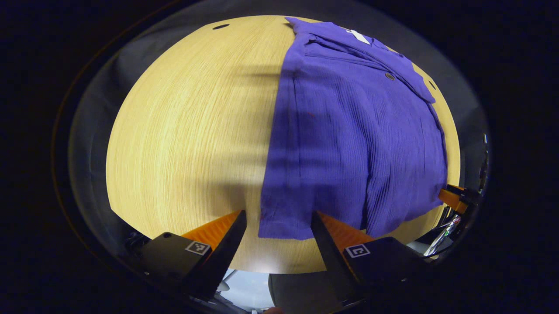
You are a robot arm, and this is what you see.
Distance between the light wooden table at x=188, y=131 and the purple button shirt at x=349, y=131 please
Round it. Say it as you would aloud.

Eighteen centimetres.

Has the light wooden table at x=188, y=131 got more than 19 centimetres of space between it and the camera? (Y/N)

N.

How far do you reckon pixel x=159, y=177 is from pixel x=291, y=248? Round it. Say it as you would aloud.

Nineteen centimetres.

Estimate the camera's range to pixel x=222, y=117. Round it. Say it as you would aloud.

Fourteen centimetres.

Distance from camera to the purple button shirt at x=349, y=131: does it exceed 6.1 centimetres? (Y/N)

Y.

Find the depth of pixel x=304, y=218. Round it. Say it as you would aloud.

Thirteen centimetres.

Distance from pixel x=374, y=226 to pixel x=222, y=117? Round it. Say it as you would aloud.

Twenty-three centimetres.

